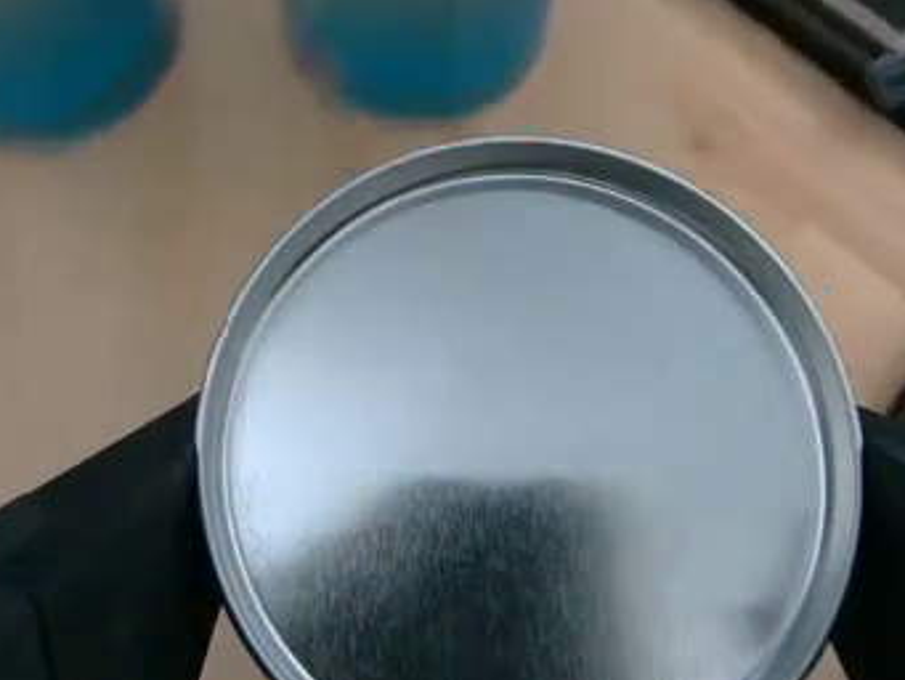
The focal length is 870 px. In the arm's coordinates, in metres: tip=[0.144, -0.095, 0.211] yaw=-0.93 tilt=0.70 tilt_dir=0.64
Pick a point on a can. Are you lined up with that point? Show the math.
Can: pixel (526, 439)
Going straight down, the gripper lands at: (521, 417)
Error right in the image ≈ 0.000 m
Error up in the image ≈ -0.005 m
Image right, in the arm's axes = (cos(yaw), sin(yaw)) = (cos(-0.93), sin(-0.93)) = (0.598, -0.802)
Image up, in the arm's axes = (-sin(yaw), cos(yaw)) = (0.802, 0.598)
Move = error right × image right + error up × image up = 0.000 × (0.598, -0.802) + (-0.005) × (0.802, 0.598) = (-0.004, -0.003) m
Target = tip + move = (0.144, -0.095) + (-0.004, -0.003) = (0.140, -0.098) m
Length of the move = √((-0.004)² + (-0.003)²) = 0.005 m
Lined up (within 0.02 m)? 0.005 < 0.02, so yes
